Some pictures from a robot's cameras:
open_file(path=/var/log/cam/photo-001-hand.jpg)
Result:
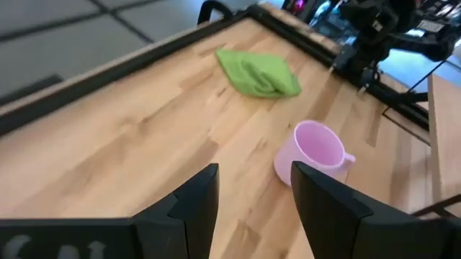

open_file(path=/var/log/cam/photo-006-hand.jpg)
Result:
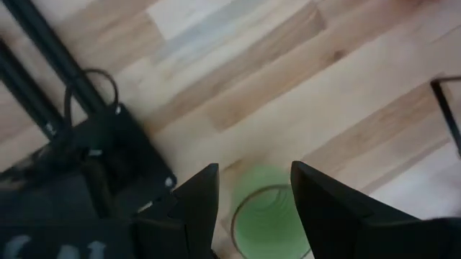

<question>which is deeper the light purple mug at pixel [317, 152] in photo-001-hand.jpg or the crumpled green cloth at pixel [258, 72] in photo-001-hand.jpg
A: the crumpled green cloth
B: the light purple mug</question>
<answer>A</answer>
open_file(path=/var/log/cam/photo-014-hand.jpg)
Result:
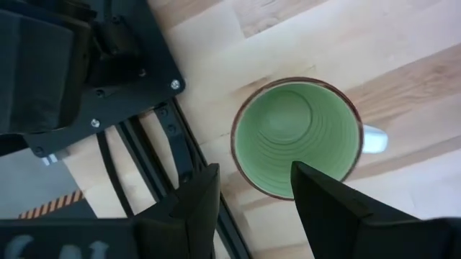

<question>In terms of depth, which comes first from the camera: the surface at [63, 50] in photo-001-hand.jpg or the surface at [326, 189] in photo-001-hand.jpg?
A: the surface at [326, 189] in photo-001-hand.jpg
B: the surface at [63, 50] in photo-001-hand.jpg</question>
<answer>A</answer>
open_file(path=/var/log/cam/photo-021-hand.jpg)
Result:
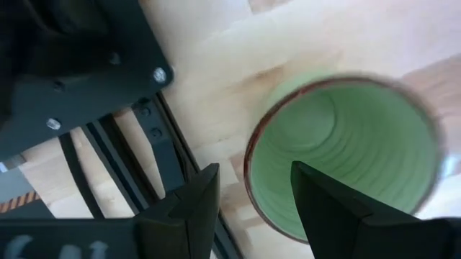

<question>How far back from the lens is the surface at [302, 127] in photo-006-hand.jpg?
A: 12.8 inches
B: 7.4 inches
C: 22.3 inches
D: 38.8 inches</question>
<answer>A</answer>
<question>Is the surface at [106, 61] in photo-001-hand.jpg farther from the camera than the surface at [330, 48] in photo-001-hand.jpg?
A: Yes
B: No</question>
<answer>A</answer>
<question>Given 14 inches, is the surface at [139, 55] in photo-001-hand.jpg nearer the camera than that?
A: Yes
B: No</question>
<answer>B</answer>
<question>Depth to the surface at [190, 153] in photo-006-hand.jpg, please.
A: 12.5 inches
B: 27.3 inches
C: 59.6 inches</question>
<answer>A</answer>
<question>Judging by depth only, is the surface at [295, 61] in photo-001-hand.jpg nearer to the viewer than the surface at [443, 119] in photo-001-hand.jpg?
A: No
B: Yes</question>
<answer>A</answer>
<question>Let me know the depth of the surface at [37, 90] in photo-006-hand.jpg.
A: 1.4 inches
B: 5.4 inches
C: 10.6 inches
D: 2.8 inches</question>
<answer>C</answer>
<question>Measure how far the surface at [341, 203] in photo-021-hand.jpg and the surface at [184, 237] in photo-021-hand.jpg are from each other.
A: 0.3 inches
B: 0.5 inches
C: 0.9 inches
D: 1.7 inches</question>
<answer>D</answer>
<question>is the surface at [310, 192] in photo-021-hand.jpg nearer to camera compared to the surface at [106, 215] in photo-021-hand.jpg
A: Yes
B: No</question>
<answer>A</answer>
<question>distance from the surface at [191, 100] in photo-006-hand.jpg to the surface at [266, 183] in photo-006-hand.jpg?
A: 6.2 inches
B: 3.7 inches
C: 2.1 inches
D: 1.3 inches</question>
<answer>A</answer>
